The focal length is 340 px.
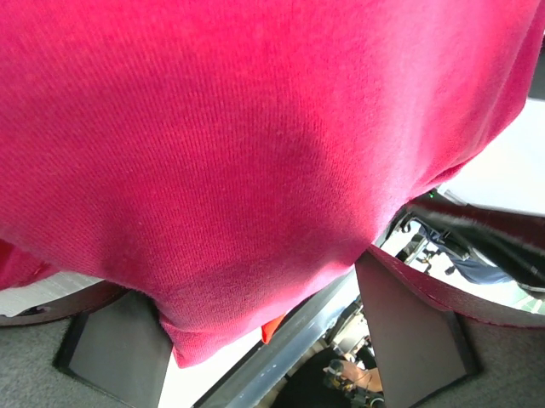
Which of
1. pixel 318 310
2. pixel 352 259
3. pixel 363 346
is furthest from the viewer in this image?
pixel 363 346

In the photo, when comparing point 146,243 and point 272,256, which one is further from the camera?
point 272,256

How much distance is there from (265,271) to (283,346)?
0.50 meters

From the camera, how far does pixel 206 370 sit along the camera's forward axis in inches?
12.39

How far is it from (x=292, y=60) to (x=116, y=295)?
71mm

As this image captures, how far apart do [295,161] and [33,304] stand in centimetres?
9.8

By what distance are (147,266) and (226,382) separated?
1.269 feet

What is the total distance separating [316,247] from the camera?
0.11 m

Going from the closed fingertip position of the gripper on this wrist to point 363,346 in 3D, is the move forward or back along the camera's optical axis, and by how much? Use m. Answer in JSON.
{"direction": "forward", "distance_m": 1.108}

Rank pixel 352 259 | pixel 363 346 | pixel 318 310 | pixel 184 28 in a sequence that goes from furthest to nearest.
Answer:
1. pixel 363 346
2. pixel 318 310
3. pixel 352 259
4. pixel 184 28

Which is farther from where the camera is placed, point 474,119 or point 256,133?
point 474,119

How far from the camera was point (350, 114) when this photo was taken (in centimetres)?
8.4

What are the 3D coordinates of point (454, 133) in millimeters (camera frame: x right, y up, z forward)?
(81, 36, 143)

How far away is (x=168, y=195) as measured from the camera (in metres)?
0.07

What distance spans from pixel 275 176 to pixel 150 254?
0.113 feet

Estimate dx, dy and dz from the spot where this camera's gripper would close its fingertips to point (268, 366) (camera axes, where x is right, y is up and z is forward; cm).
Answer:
(-0.3, -24.7, 42.3)

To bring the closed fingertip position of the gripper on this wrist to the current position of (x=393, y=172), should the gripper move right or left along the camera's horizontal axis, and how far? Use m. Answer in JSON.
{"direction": "right", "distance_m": 0.045}

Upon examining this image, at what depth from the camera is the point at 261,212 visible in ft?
0.28

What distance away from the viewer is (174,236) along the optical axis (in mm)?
76

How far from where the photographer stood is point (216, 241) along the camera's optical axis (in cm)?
8.3

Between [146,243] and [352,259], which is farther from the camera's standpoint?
[352,259]

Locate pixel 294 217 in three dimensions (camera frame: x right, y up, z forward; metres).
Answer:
(0.006, -0.001, 0.093)

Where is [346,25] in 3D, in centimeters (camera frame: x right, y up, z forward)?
(1.6, 3.9, 6.7)

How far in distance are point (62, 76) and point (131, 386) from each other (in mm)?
81

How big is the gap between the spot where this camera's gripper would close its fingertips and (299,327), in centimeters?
44.4

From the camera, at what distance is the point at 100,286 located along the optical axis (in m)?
0.09

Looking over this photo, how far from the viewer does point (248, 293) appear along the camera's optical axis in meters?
0.10
